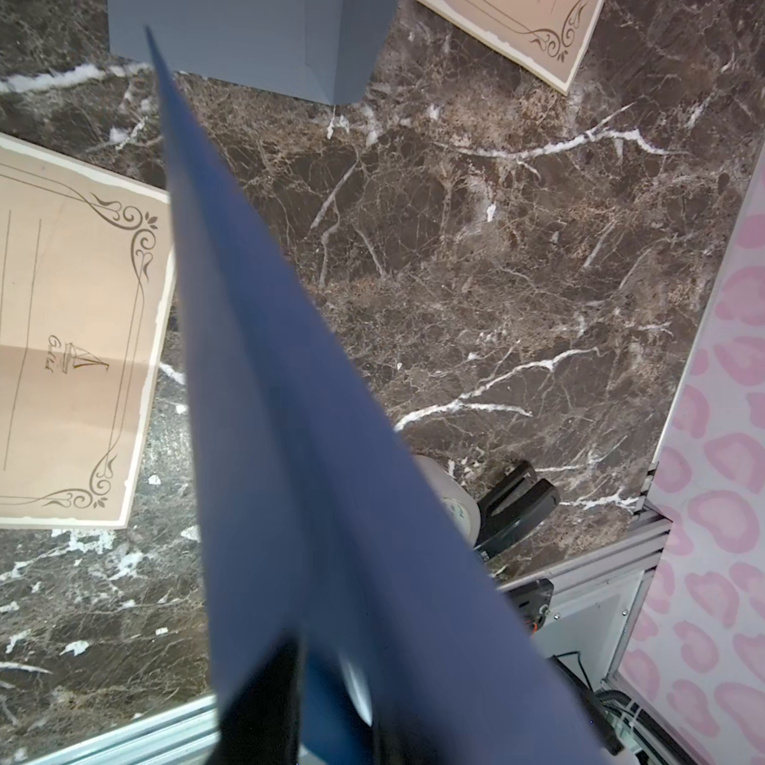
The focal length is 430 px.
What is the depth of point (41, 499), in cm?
23.8
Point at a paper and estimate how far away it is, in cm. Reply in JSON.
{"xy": [21, 245], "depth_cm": 20.6}
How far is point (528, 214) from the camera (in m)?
0.312
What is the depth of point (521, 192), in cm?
30.4
